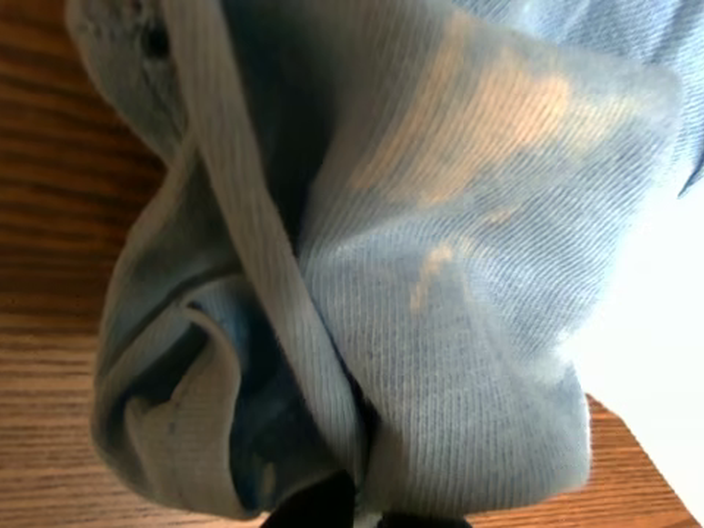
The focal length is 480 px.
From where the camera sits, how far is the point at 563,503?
0.488 feet

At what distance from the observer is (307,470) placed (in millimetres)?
90

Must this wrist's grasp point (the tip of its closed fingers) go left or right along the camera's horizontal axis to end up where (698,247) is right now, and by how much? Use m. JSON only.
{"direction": "right", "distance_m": 0.080}

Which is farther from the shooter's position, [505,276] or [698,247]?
[698,247]

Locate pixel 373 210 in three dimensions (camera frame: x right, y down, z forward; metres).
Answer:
(0.003, -0.008, 0.073)

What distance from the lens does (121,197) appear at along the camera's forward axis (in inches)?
3.17

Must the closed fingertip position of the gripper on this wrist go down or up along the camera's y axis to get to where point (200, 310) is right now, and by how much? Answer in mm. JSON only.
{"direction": "up", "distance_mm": 26}

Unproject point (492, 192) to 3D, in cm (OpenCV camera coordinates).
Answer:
(2.2, -1.1, 7.5)

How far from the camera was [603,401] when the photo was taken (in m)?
0.130

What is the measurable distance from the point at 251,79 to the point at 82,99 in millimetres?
25

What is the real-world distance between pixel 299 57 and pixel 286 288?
0.036 metres

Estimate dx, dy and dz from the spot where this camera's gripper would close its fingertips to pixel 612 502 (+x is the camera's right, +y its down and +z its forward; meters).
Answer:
(0.084, 0.046, 0.060)

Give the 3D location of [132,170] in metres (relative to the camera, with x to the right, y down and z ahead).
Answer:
(-0.036, -0.015, 0.079)

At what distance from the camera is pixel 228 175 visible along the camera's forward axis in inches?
2.99

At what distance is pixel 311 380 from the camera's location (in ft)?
0.268

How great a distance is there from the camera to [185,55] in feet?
0.222

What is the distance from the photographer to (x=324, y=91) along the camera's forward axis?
0.072 metres

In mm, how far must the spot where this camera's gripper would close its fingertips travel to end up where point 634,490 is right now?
118

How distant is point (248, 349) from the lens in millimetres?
87

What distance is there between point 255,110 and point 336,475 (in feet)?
0.184

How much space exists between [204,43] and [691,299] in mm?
125

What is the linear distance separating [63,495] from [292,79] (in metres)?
0.099

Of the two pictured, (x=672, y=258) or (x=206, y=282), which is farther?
(x=672, y=258)

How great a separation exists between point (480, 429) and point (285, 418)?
36mm

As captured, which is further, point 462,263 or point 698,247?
point 698,247
